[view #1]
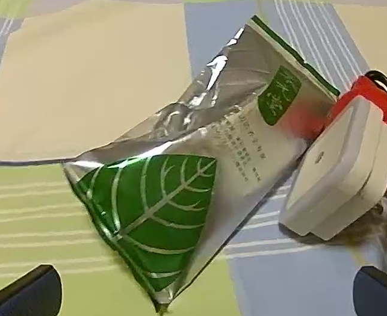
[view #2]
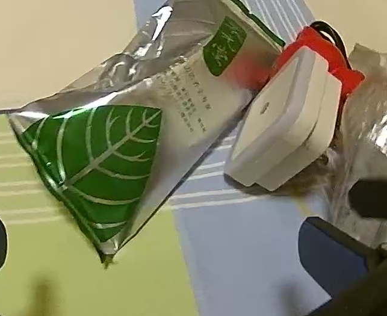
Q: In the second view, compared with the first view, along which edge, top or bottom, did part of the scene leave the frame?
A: top
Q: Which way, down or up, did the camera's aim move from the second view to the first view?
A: up
